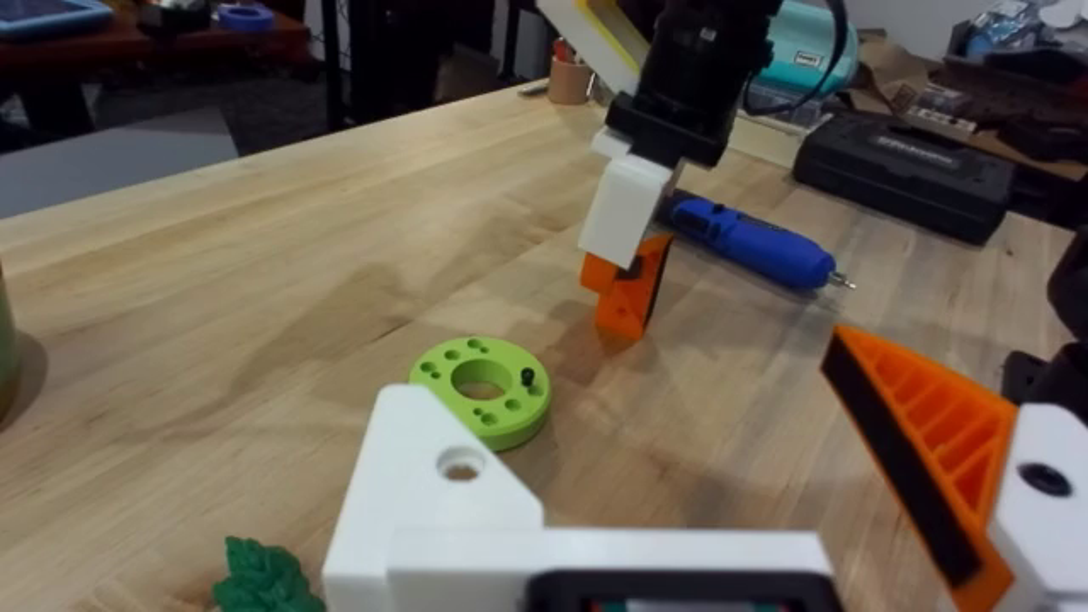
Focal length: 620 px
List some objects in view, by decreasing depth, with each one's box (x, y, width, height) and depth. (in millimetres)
- brown cup: [547, 56, 45, 49]; 913 mm
- black plastic case: [794, 114, 221, 131]; 725 mm
- blue electric screwdriver: [660, 190, 197, 101]; 548 mm
- green round disc: [408, 337, 143, 113]; 400 mm

